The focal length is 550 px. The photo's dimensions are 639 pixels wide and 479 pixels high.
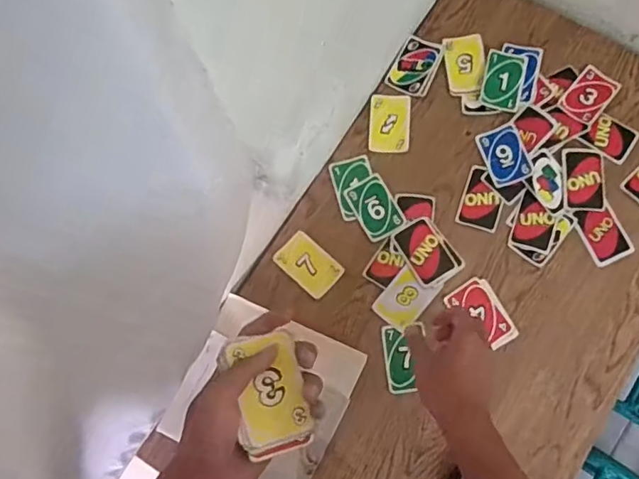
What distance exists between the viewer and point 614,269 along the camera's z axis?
679 mm

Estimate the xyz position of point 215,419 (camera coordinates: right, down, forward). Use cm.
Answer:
(-7.7, 13.4, 41.2)

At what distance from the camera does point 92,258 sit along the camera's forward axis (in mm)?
343

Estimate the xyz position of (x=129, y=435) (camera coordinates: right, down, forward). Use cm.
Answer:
(-15.8, 16.5, 47.2)

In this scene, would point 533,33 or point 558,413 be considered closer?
point 558,413

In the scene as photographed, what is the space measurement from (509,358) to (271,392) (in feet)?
1.17

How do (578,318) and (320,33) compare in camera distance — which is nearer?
(320,33)

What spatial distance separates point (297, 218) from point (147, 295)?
376mm

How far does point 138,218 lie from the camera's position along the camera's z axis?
348mm

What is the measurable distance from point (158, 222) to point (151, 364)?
0.13 metres

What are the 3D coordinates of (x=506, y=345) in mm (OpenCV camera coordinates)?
(236, 133, 671)

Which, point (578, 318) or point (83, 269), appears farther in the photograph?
point (578, 318)

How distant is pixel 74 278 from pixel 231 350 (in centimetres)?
14.5

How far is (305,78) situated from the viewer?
22.78 inches

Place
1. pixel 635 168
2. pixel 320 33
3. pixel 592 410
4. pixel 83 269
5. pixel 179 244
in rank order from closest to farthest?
pixel 83 269 < pixel 179 244 < pixel 320 33 < pixel 592 410 < pixel 635 168

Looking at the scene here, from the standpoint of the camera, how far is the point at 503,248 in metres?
0.71

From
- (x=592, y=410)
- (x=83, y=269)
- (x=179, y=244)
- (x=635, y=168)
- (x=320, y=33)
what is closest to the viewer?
(x=83, y=269)

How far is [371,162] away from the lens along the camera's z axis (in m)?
0.77

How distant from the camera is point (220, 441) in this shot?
412 mm

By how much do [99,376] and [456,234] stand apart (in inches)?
18.79

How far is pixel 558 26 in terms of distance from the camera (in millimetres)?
772

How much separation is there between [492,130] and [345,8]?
286 mm

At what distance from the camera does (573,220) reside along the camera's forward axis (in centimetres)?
69.7
